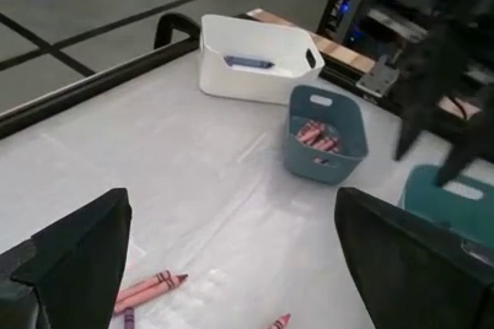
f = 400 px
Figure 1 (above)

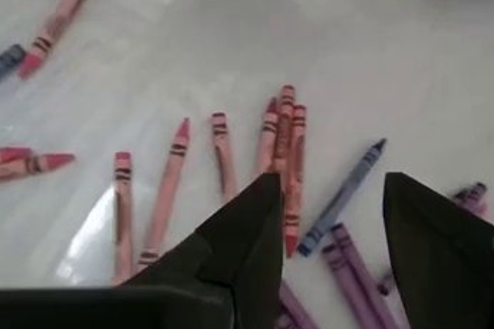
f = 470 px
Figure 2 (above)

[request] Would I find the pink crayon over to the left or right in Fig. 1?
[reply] left
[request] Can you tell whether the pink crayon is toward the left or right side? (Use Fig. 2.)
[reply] left
